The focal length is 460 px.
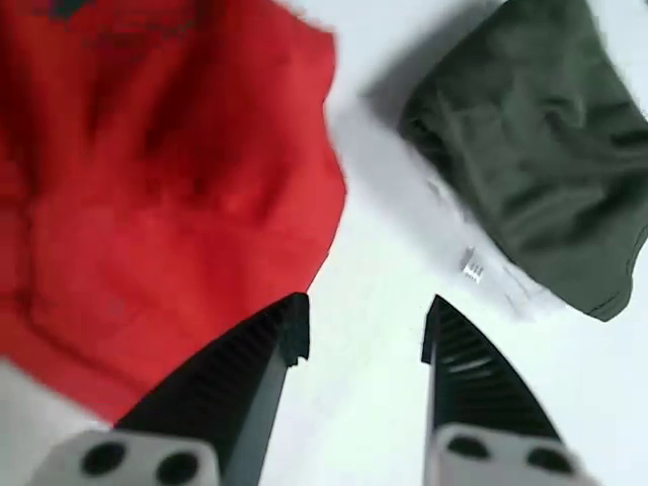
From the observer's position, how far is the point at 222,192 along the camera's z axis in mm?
227

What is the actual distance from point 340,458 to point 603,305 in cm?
18.3

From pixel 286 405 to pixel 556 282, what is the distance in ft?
0.558

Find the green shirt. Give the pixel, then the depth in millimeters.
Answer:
[527,152], 266 millimeters

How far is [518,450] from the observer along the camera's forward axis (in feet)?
0.245

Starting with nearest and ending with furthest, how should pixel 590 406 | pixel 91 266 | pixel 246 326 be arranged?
pixel 246 326 → pixel 91 266 → pixel 590 406

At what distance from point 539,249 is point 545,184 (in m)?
0.038

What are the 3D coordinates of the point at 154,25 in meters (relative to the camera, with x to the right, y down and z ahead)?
(-0.081, -0.104, 0.227)

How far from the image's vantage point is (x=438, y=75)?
24.3 centimetres

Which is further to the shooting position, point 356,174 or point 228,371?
point 356,174

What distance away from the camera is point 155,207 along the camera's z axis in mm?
224

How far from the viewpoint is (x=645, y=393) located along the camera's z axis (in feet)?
1.151

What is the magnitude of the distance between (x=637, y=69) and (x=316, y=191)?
296mm

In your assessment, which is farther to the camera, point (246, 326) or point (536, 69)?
point (536, 69)

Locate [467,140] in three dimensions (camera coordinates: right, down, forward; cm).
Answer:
(7.9, -5.1, 24.3)

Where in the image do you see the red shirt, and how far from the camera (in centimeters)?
(163, 203), 22.5 centimeters

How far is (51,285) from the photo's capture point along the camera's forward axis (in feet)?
0.679

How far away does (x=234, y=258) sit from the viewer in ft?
0.768

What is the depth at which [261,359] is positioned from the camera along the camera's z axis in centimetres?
10.5
